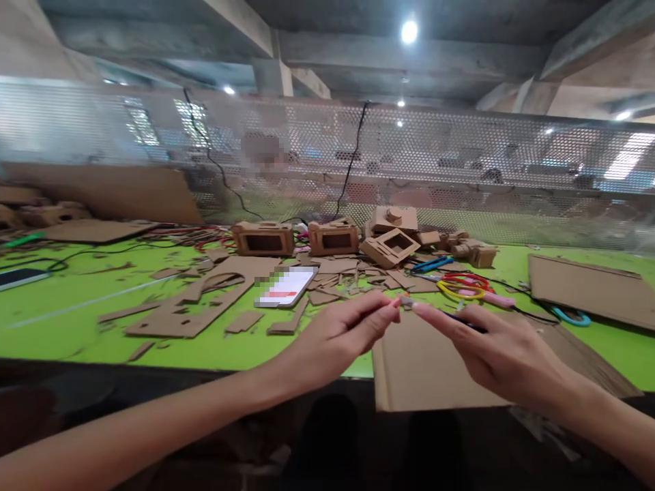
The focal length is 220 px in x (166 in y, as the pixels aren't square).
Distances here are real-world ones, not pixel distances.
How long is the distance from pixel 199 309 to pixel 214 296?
4.4 cm

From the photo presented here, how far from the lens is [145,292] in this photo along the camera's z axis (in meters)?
0.56

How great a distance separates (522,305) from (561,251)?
0.57m

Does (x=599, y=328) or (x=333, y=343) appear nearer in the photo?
(x=333, y=343)

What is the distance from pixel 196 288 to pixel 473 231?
3.267 feet

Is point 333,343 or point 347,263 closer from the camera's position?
point 333,343

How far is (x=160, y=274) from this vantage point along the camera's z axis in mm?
633

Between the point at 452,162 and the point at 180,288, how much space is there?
26.305 ft

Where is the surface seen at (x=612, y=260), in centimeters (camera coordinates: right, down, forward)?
(100.2, 7.0, 54.8)

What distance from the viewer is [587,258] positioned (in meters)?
0.58

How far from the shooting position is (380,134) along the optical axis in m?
6.70

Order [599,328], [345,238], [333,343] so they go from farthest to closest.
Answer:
1. [345,238]
2. [599,328]
3. [333,343]

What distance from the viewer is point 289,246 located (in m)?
0.65

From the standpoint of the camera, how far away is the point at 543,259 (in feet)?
1.93

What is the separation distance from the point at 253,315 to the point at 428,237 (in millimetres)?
524

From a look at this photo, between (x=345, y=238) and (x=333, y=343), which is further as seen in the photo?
(x=345, y=238)

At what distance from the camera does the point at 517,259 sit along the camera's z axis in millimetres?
598

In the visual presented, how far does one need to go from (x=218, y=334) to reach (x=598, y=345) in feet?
2.16

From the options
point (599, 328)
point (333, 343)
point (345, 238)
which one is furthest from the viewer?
point (345, 238)

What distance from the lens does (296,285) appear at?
50.1 centimetres

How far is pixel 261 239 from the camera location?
104.8cm

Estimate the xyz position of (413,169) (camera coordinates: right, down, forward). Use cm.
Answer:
(290.9, -344.7, 696.5)

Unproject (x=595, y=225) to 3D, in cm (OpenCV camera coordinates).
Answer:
(147.3, -15.2, 88.4)
